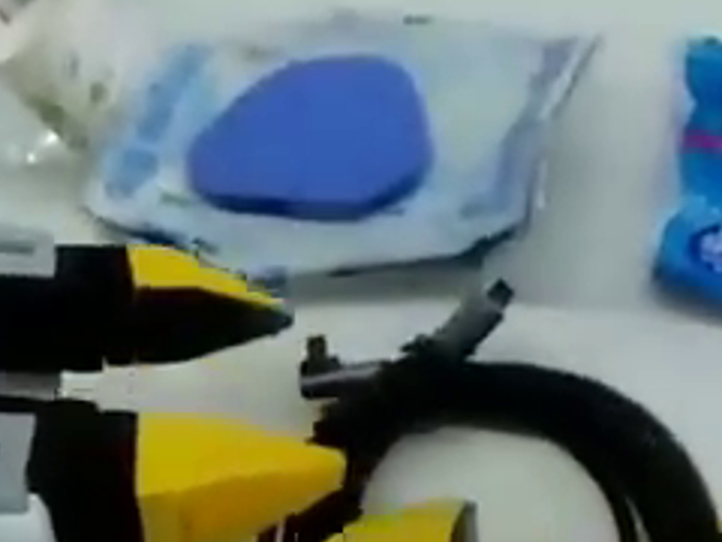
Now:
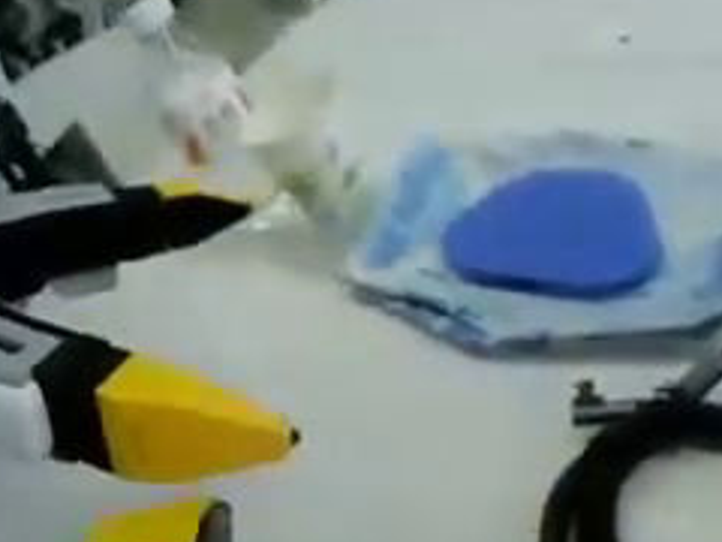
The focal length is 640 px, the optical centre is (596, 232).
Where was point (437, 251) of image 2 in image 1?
[182, 171]
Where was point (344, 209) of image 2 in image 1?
[92, 130]
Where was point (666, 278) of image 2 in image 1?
[432, 190]
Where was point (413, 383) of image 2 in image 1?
hidden
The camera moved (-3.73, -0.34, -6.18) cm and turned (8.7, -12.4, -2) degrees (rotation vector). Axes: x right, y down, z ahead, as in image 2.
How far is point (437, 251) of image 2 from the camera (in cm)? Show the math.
In image 1: (182, 171)
Lens distortion: too large to triangulate
Estimated depth ≈ 31.9 cm
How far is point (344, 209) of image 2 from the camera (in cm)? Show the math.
In image 1: (92, 130)
Lens distortion: too large to triangulate
Estimated depth ≈ 35.2 cm
